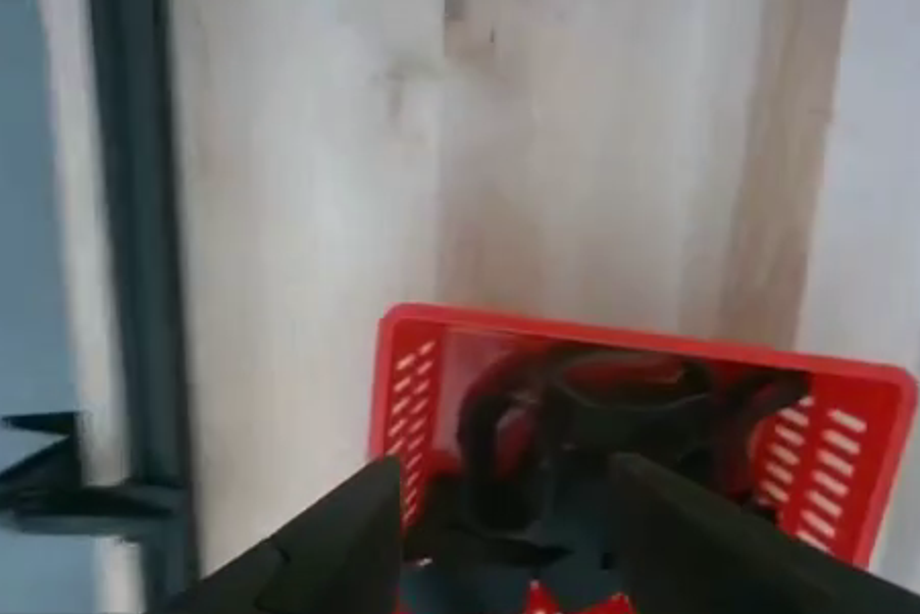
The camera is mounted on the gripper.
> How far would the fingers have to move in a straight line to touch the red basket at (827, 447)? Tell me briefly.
Around 155 mm, I'd say.
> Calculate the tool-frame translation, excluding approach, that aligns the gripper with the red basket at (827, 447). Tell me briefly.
Shift 112 mm right and 44 mm down.
